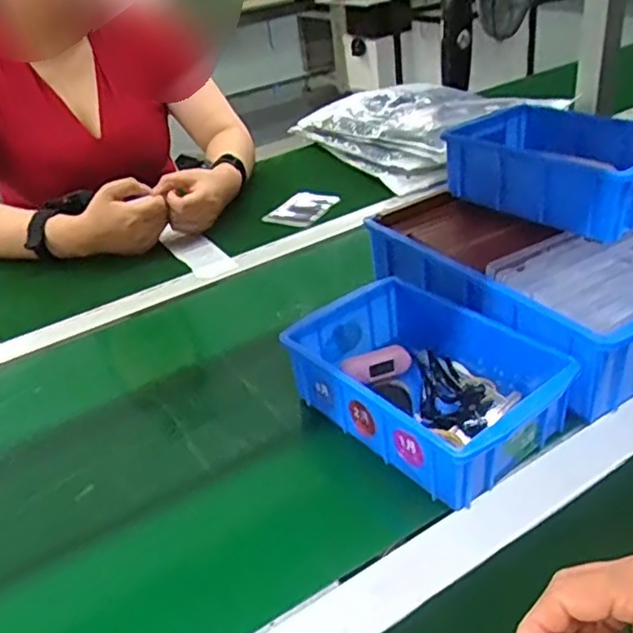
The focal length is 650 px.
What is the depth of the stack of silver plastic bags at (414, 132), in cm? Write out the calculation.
Endpoints: (318, 145), (574, 100)
Real size: about 41.5 cm
Size in the image = sqrt((574 - 318)^2 + (145 - 100)^2) = 260 px
Distance = focal length * real size / size in the image = 650 * 41.5 / 260 = 103.8 cm
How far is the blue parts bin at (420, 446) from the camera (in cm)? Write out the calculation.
Endpoints: (331, 302), (534, 450)
Real size: about 19.9 cm
Size in the image = sqrt((534 - 331)^2 + (450 - 302)^2) = 251 px
Distance = focal length * real size / size in the image = 650 * 19.9 / 251 = 51.5 cm
